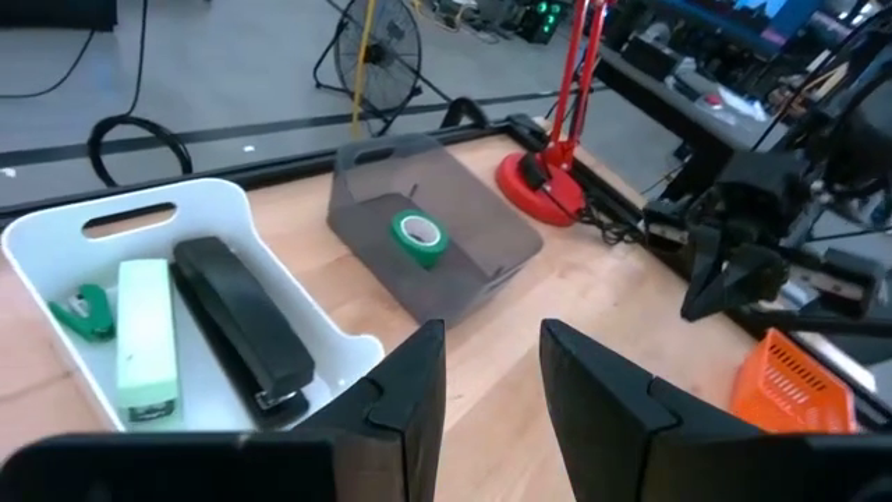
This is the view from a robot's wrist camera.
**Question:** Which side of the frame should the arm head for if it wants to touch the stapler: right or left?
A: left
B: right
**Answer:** A

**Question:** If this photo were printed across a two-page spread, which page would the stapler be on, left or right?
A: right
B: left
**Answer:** B

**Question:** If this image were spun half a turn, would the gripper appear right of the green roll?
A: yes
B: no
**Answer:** B

